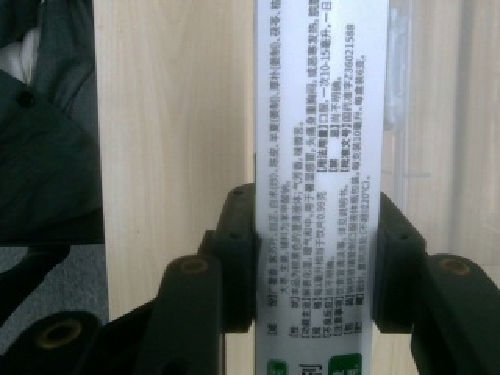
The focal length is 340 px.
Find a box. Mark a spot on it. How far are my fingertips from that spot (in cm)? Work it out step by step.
Where the fingertips would meet: at (297, 213), depth ≈ 11.2 cm
Box: at (321, 117), depth ≈ 7.5 cm
Forward = object depth − fingertip depth = 7.5 − 11.2 = -3.7 cm
Right of the fingertips ≈ 0.2 cm
Down from the fingertips ≈ -2.4 cm
Total distance = √(forward² + right² + down²) = √((-3.7)² + 0.2² + (-2.4)²) = 4.4 cm
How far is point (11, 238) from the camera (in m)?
0.37
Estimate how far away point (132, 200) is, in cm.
28.4
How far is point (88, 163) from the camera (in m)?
0.37
